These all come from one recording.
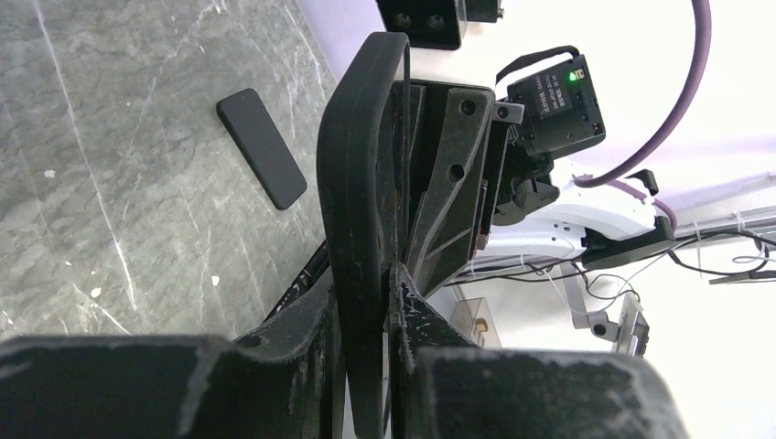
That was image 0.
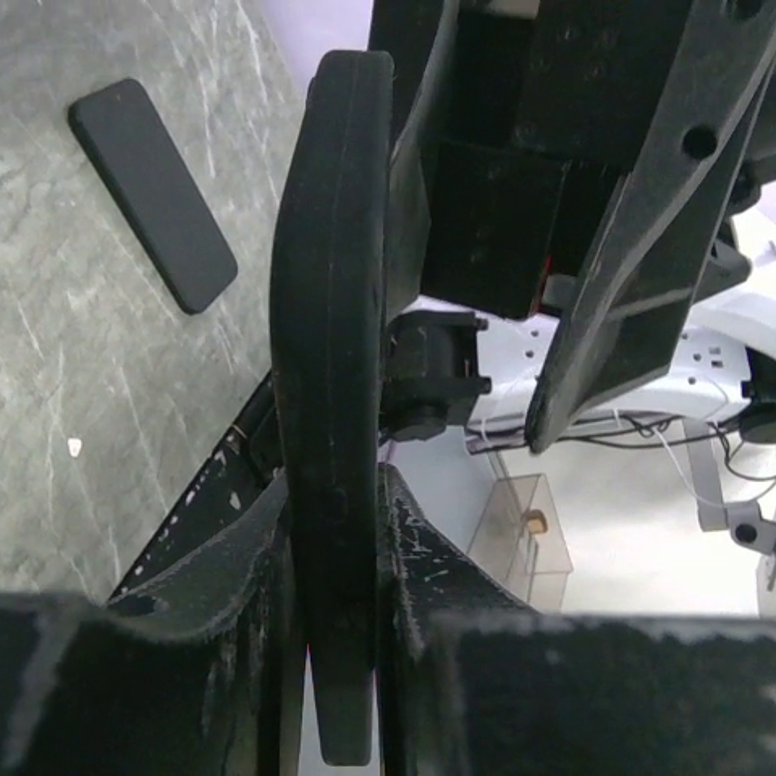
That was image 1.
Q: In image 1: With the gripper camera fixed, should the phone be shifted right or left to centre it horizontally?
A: Right.
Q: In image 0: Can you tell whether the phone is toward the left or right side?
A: Left.
